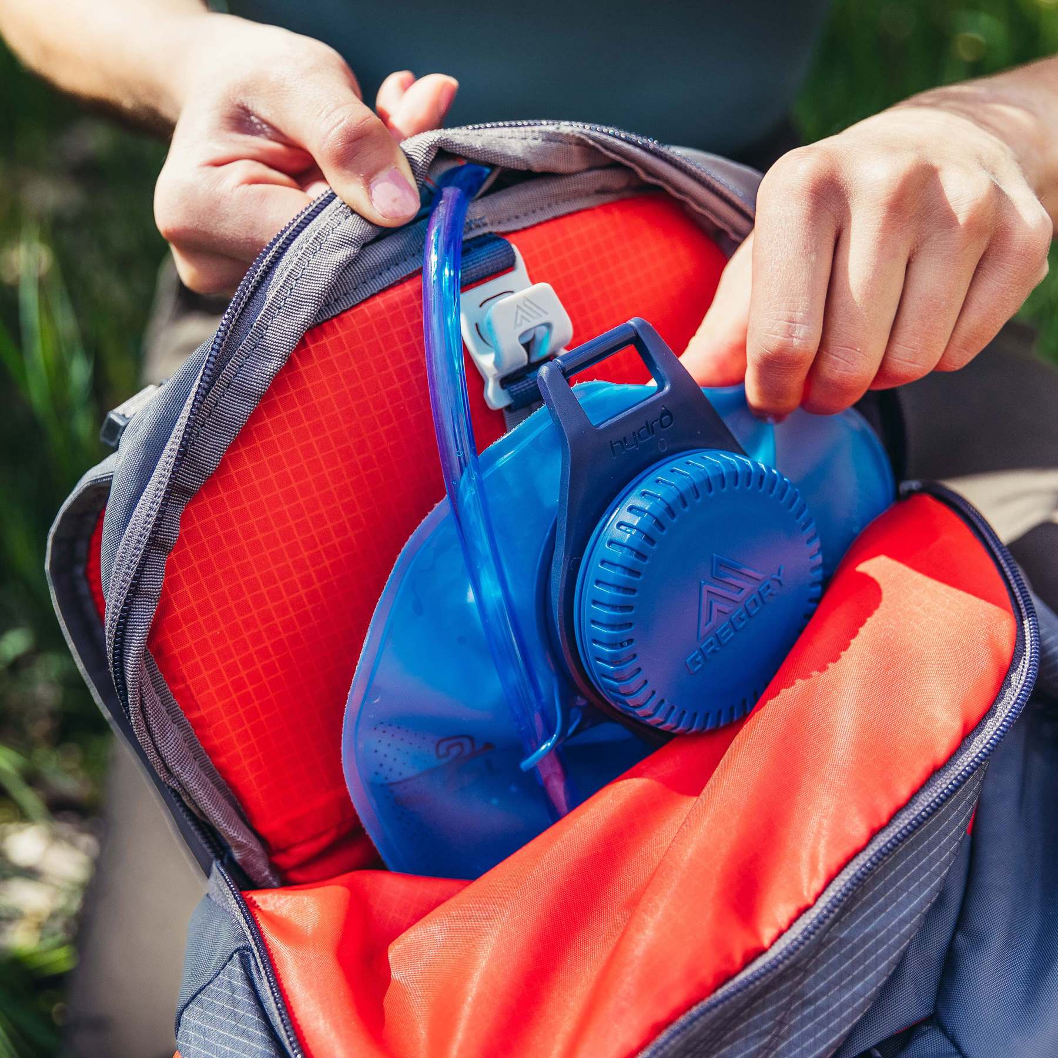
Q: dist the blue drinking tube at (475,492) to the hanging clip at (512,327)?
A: 0.062 m
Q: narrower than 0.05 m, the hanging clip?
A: yes
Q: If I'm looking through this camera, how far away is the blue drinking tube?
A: 0.456 m
